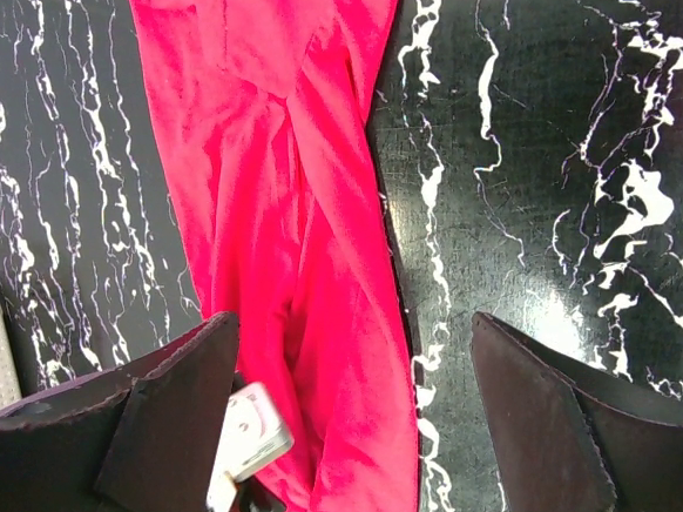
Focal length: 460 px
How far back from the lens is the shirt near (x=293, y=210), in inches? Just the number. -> 13.9
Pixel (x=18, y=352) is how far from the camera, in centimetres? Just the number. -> 59.2
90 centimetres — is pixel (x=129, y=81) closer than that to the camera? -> yes
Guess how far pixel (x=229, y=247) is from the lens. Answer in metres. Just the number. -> 0.373
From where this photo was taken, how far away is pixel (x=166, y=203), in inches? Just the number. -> 16.6
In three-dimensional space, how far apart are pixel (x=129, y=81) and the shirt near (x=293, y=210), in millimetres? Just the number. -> 199
